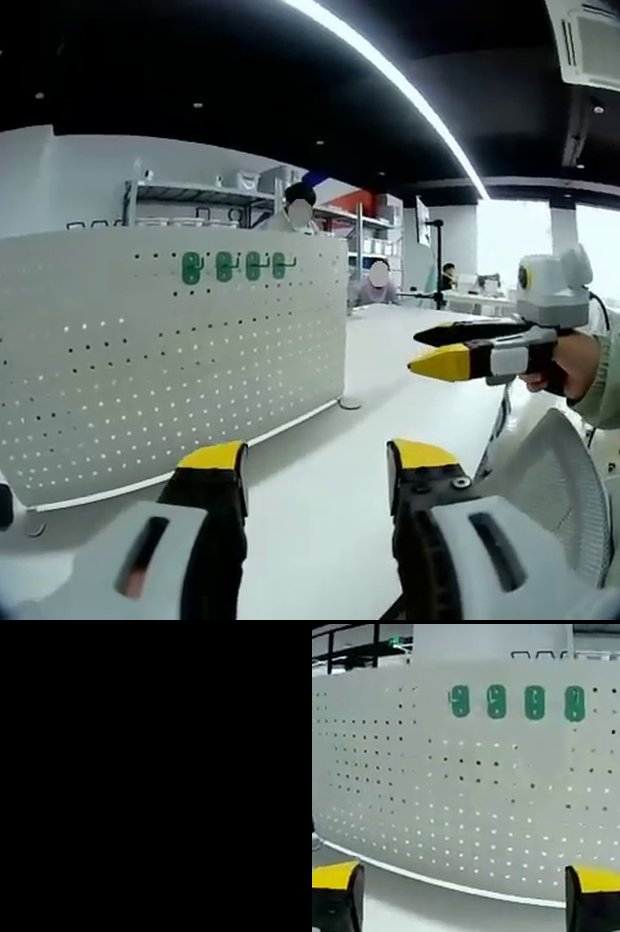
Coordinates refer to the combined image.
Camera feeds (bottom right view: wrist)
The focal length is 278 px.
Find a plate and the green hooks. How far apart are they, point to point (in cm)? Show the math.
Plate: pixel (510, 790), depth: about 37.3 cm
Green hooks: pixel (535, 703), depth: about 34.5 cm
Difference in the image plane: about 12.0 cm
Depth difference = 37.3 - 34.5 = 2.8 cm
Total distance = sqrt(difference in the image plane^2 + depth difference^2) = sqrt(12.0^2 + 2.8^2) = 12.3 cm
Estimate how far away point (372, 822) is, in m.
0.476
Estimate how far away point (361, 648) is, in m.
4.136
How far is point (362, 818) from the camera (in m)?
0.486
